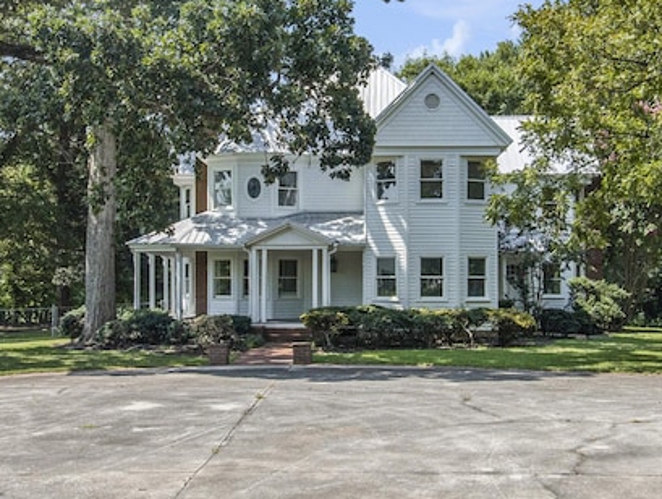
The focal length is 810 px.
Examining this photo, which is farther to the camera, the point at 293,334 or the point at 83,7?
the point at 293,334

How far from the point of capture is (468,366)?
19051 mm

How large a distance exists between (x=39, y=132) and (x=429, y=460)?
1029 inches

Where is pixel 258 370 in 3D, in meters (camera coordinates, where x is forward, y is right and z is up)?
(18.84, -1.68, -2.78)

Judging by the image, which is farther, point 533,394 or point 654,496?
point 533,394

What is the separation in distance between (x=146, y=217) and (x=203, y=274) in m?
5.76

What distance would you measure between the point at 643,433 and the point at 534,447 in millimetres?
1842

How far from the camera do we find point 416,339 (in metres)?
24.2

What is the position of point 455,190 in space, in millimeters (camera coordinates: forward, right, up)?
(28041, 4332, 2057)

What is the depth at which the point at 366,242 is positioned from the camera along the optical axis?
28.3 metres

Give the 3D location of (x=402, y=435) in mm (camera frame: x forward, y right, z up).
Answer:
(10393, 908, -2358)

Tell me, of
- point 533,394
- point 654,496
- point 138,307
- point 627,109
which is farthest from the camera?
point 138,307

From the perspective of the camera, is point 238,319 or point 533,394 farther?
point 238,319

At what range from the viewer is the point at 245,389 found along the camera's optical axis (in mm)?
15022

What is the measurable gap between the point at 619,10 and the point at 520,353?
918 centimetres

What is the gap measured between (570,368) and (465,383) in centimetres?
406

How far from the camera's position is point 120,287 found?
45621 mm

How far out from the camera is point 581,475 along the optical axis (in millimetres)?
8182

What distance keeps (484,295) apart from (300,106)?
11274 mm

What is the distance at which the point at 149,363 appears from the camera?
2060 centimetres

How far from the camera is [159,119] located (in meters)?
22.2

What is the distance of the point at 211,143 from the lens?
22062 mm

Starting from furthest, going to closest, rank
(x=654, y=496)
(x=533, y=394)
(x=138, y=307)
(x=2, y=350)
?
(x=138, y=307) → (x=2, y=350) → (x=533, y=394) → (x=654, y=496)
